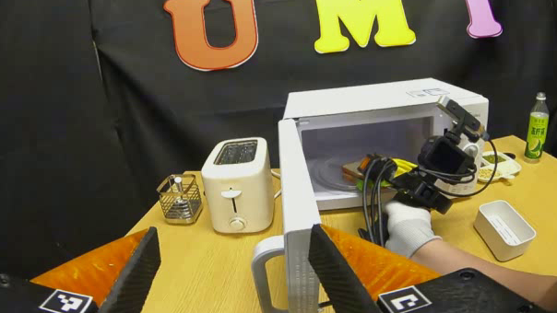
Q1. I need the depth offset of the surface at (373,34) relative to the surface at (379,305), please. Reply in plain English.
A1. I'd say 78.2 cm.

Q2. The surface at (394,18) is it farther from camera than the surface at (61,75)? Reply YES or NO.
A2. YES

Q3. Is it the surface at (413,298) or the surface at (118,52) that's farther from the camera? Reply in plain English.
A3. The farther one is the surface at (118,52).

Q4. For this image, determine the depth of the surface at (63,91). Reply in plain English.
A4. The surface at (63,91) sits about 72.0 cm away.

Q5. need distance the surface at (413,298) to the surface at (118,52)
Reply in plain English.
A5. They're about 105.8 cm apart.

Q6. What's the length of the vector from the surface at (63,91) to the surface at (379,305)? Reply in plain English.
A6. About 98.4 cm apart.

